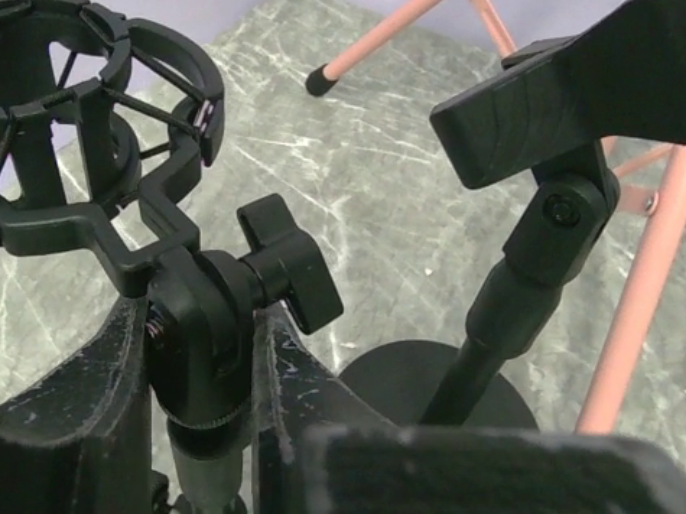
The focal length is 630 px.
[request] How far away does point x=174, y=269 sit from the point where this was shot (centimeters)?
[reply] 11.3 cm
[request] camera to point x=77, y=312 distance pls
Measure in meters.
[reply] 0.348 m
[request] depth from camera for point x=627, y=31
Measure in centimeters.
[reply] 15.2 cm
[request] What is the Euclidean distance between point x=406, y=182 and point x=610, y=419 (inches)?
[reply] 8.5 in
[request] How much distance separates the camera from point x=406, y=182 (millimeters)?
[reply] 456 mm
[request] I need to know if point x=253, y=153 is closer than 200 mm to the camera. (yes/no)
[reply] No
